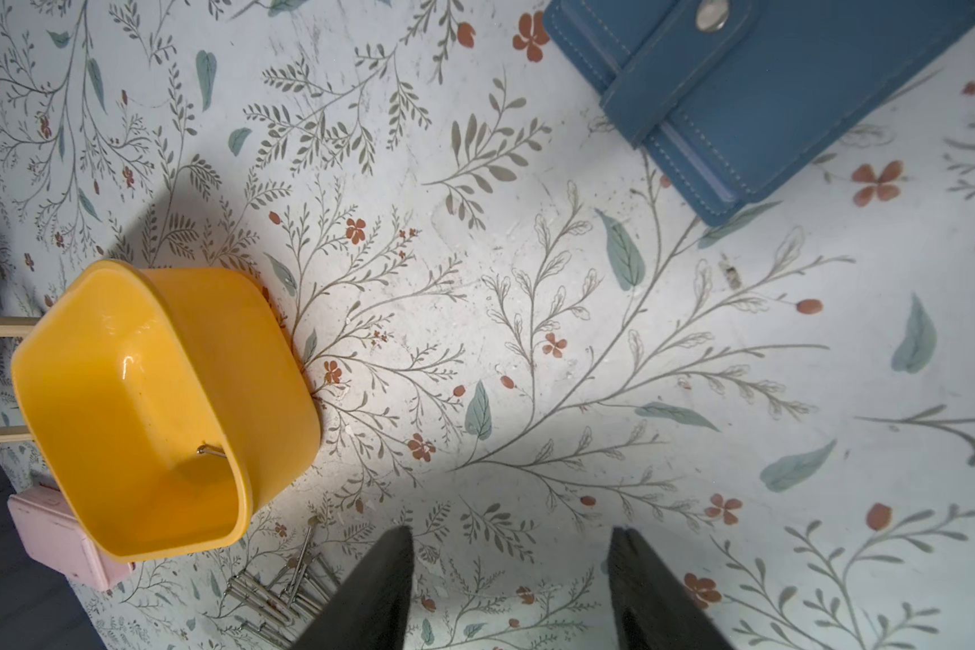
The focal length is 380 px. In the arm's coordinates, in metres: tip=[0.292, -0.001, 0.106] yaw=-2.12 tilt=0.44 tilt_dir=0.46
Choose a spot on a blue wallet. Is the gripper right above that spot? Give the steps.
Blue wallet: pixel (736, 95)
Going straight down, the gripper lands at: (594, 394)
Offset right in the picture ≈ 0.045 m
Offset up in the picture ≈ 0.113 m
Picture right, in the arm's axes = (cos(yaw), sin(yaw)) = (cos(-2.12), sin(-2.12)) = (-0.522, -0.853)
Picture up, in the arm's axes = (-sin(yaw), cos(yaw)) = (0.853, -0.522)
Move = offset right × picture right + offset up × picture up = 0.045 × (-0.522, -0.853) + 0.113 × (0.853, -0.522) = (0.073, -0.097) m
Target = tip + move = (0.292, -0.001) + (0.073, -0.097) = (0.365, -0.098) m
Length of the move = √(0.073² + (-0.097)²) = 0.121 m
Lined up (within 0.02 m)? 0.121 ≥ 0.02, so no
